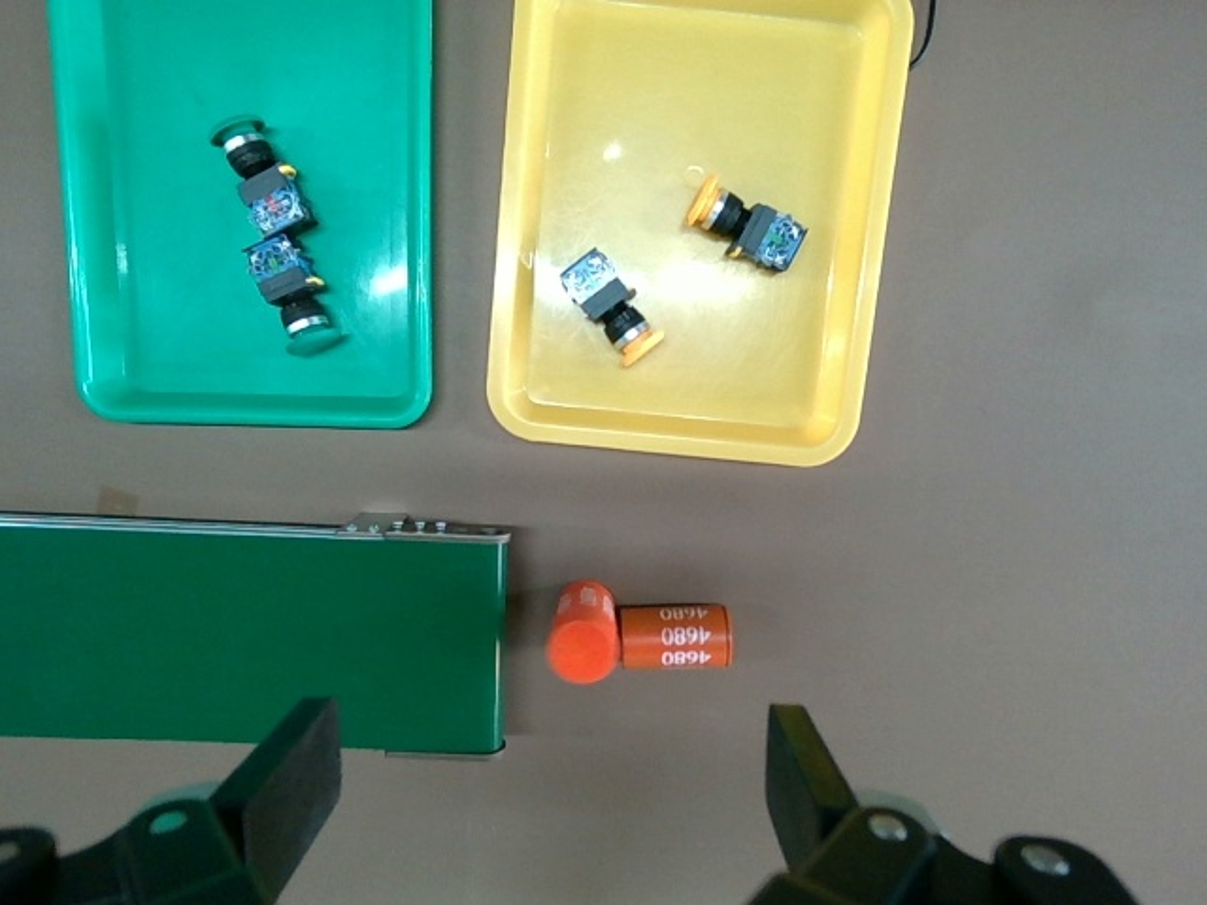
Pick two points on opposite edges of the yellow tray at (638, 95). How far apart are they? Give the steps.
Real size ≈ 26.3 cm
Edge pixels: (502, 206), (884, 235)
Apparent size = √((884 - 502)² + (235 - 206)²) = 383 px
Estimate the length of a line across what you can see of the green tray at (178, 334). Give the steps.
Real size ≈ 25.1 cm
Edge pixels: (65, 213), (429, 213)
Apparent size = 429 - 65 = 364 px
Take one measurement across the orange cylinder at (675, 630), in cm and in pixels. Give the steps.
Real size ≈ 4.5 cm
Edge pixels: (675, 606), (675, 668)
Apparent size = 668 - 606 = 62 px
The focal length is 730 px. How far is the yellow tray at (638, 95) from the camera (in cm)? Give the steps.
Distance = focal length · real size / apparent size = 730 · 26.3 / 383 = 50.1 cm
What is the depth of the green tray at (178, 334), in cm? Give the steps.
Distance = focal length · real size / apparent size = 730 · 25.1 / 364 = 50.3 cm
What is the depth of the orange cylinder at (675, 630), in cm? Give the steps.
Distance = focal length · real size / apparent size = 730 · 4.5 / 62 = 53.0 cm
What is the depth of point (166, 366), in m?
0.535
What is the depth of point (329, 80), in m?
0.509
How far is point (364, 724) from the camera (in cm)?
50.0
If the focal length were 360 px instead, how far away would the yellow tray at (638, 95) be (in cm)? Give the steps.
Distance = focal length · real size / apparent size = 360 · 26.3 / 383 = 24.7 cm
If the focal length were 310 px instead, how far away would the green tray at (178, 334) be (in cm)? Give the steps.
Distance = focal length · real size / apparent size = 310 · 25.1 / 364 = 21.4 cm
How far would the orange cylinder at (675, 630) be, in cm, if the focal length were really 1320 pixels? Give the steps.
Distance = focal length · real size / apparent size = 1320 · 4.5 / 62 = 95.8 cm
